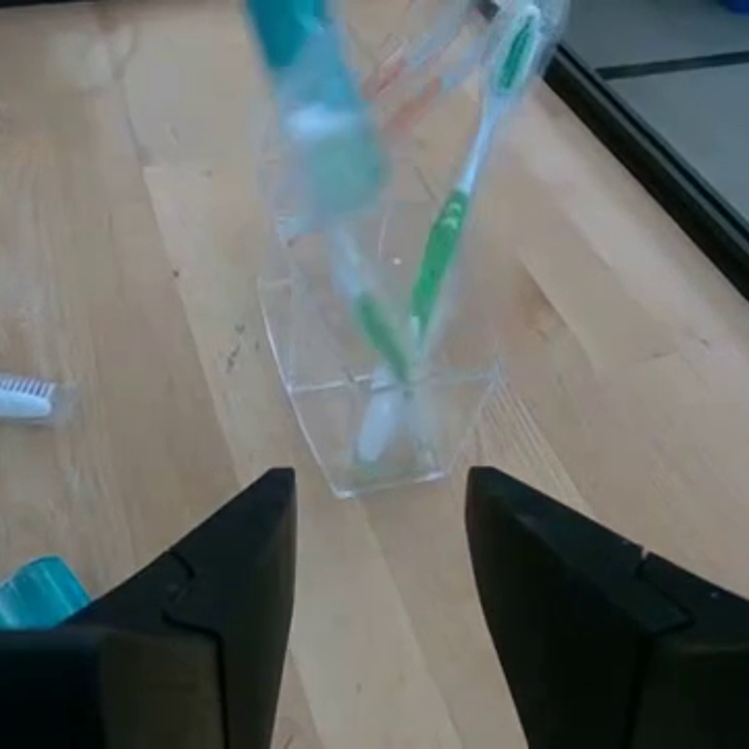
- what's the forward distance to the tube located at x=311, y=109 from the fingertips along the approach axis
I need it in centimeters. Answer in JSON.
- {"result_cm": 10.0}
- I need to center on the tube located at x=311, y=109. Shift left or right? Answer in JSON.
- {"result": "left"}
